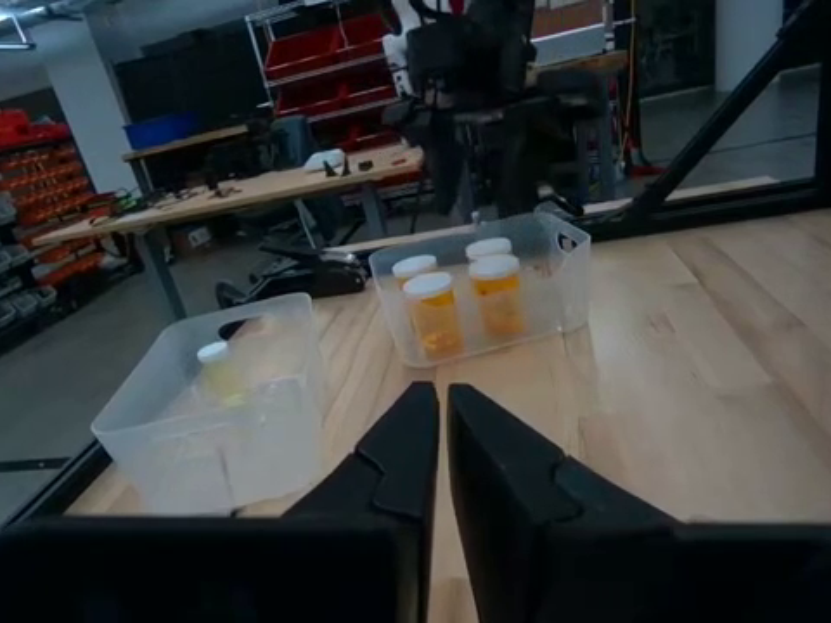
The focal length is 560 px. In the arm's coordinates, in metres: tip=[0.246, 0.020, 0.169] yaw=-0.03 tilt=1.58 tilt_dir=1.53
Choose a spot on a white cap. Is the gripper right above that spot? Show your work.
White cap: at (431, 284)
Going straight down, the gripper lands: below the image
Error right in the image ≈ 0.002 m
Error up in the image ≈ 0.393 m
Image right, in the arm's axes = (cos(yaw), sin(yaw)) = (cos(-0.03), sin(-0.03)) = (1.000, -0.030)
Image up, in the arm's axes = (-sin(yaw), cos(yaw)) = (0.030, 1.000)
Move = error right × image right + error up × image up = 0.002 × (1.000, -0.030) + 0.393 × (0.030, 1.000) = (0.014, 0.393) m
Target = tip + move = (0.246, 0.020) + (0.014, 0.393) = (0.260, 0.413) m
Length of the move = √(0.014² + 0.393²) = 0.393 m
Lined up (within 0.02 m)? 0.393 ≥ 0.02, so no
